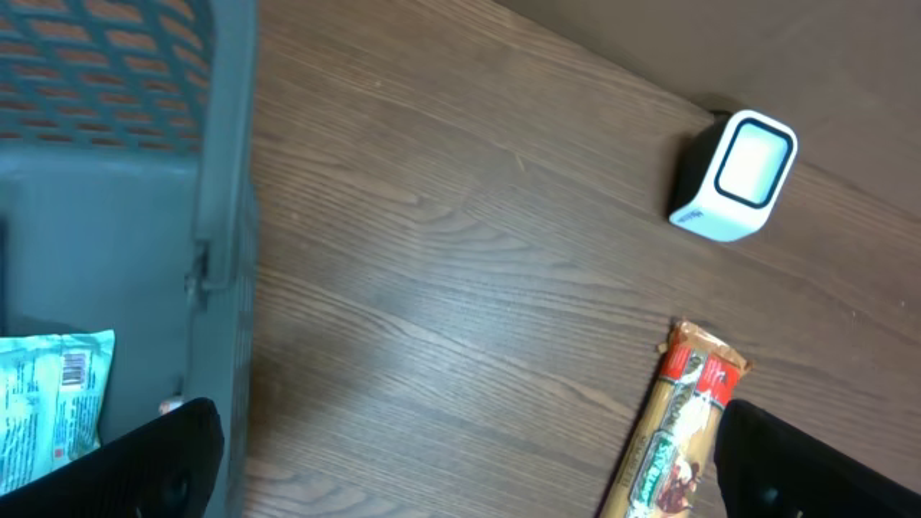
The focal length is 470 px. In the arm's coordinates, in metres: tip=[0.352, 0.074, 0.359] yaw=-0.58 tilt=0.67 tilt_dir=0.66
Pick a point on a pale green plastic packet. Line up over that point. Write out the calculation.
Pale green plastic packet: pixel (52, 364)
Where the gripper would land: (362, 357)
Error right in the picture ≈ -0.228 m
Error up in the picture ≈ -0.005 m
Picture right, in the arm's axes = (cos(yaw), sin(yaw)) = (cos(-0.58), sin(-0.58)) = (0.836, -0.548)
Picture up, in the arm's axes = (-sin(yaw), cos(yaw)) = (0.548, 0.836)
Move = error right × picture right + error up × picture up = -0.228 × (0.836, -0.548) + (-0.005) × (0.548, 0.836) = (-0.193, 0.121) m
Target = tip + move = (0.352, 0.074) + (-0.193, 0.121) = (0.159, 0.195) m
Distance to move = √((-0.193)² + 0.121²) = 0.228 m
Already lined up (within 0.02 m)? 0.228 ≥ 0.02, so no
